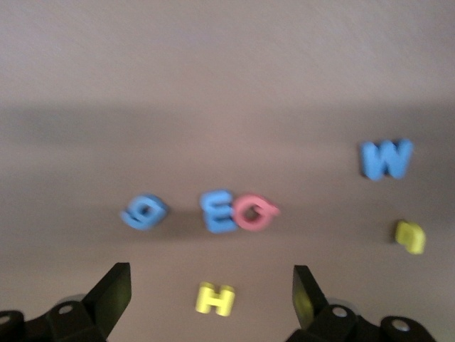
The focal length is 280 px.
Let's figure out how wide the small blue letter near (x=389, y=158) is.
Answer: 0.038 meters.
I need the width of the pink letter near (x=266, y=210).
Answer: 0.035 meters.
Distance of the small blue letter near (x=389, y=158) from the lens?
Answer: 0.222 meters.
